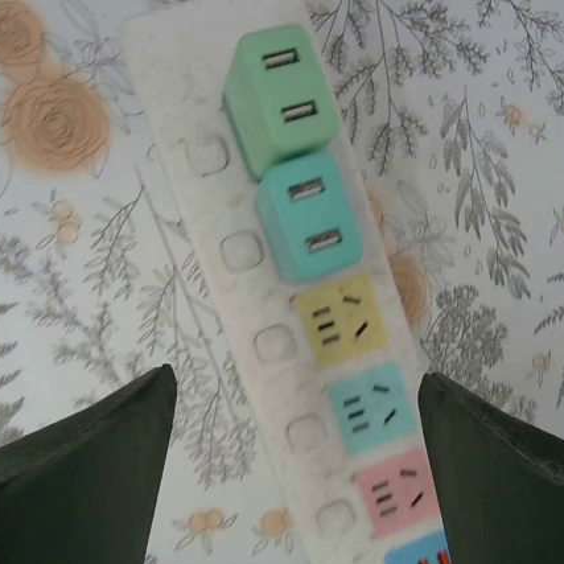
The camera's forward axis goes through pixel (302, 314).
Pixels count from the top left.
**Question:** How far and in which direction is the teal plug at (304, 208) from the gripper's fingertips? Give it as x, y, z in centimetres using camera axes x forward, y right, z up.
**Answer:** (2.5, 0.2, 5.5)

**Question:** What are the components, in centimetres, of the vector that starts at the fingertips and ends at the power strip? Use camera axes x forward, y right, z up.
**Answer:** (8.4, 2.8, -6.2)

